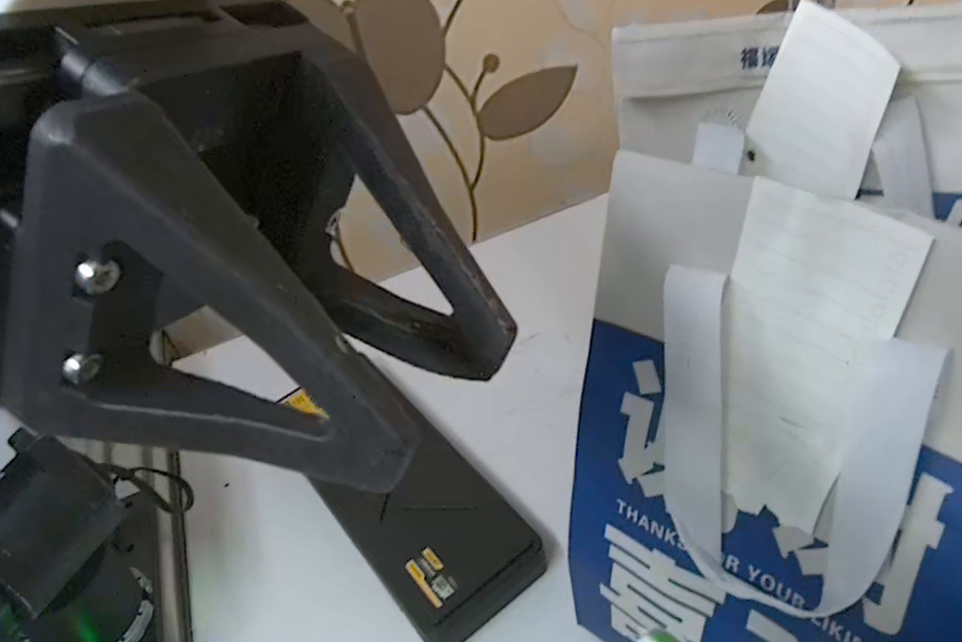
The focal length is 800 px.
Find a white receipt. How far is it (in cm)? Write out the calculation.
Position in the image: (825, 261)
Opposite edges: (741, 508), (846, 202)
Apparent size = sqrt((846 - 741)**2 + (508 - 202)**2) = 324 px
Real size ~ 13.6 cm
Distance = focal length * real size / apparent size = 800 * 13.6 / 324 = 33.6 cm
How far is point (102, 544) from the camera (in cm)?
49.8
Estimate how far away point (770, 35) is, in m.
0.42
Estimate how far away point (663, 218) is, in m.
0.35
